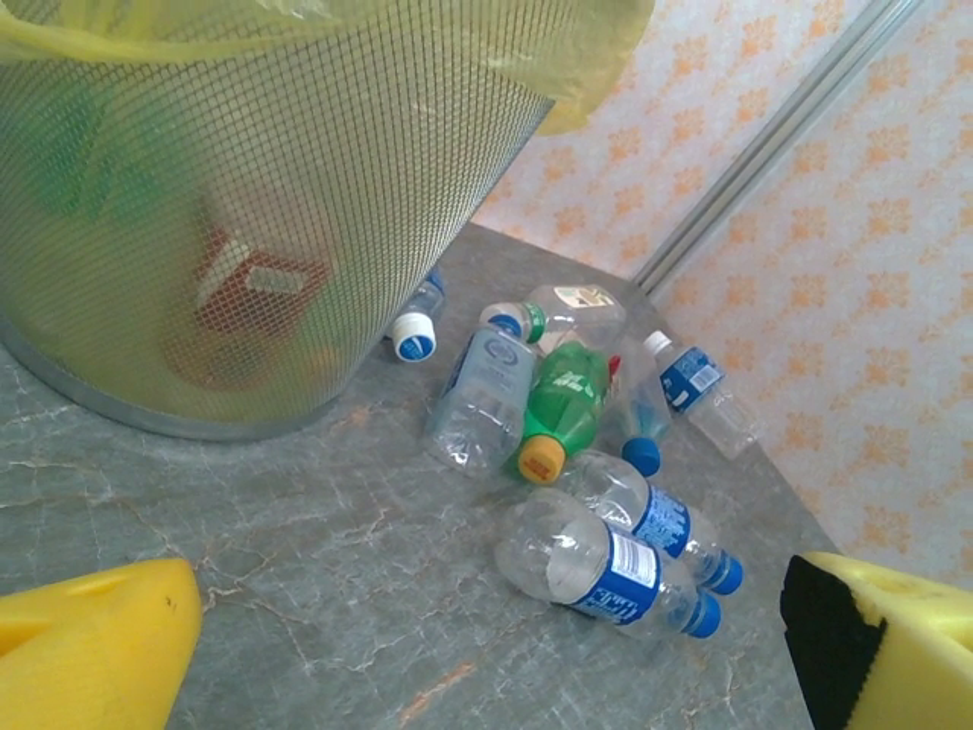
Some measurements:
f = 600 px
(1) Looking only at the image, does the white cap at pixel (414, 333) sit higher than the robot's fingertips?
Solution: Yes.
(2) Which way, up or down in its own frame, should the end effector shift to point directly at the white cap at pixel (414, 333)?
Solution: Shift down.
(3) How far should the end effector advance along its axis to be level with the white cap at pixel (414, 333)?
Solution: 12.7 in ahead.
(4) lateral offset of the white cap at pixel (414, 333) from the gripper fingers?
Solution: Maybe 2.1 in left.
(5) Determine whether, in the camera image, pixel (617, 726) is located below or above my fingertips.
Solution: In the camera image, pixel (617, 726) is below the fingertips.
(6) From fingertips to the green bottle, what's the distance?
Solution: The fingertips are 14.3 in from the green bottle.
